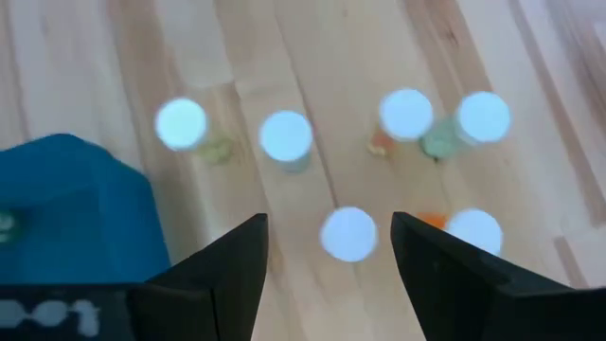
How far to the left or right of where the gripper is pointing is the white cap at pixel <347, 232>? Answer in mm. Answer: right 11 mm
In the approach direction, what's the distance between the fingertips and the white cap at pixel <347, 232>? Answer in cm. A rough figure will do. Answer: 4 cm
